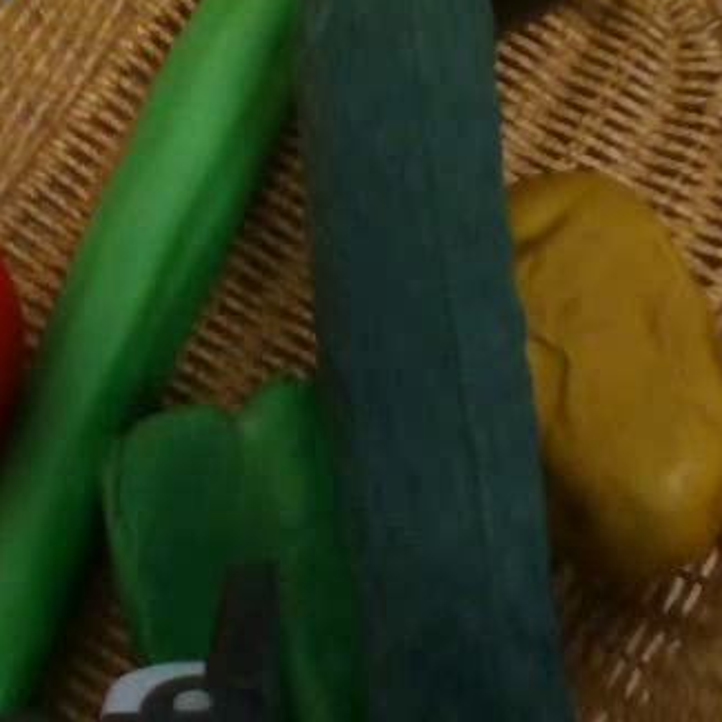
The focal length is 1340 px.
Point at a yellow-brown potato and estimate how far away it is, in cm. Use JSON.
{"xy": [645, 423], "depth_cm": 27.0}
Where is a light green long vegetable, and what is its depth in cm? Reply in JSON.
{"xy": [152, 256], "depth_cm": 31.4}
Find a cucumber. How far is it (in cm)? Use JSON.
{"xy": [423, 338], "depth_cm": 21.8}
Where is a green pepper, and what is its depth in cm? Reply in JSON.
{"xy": [214, 494], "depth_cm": 25.8}
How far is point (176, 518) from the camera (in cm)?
25.7
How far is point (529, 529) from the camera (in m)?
0.208
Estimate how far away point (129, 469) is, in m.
0.262
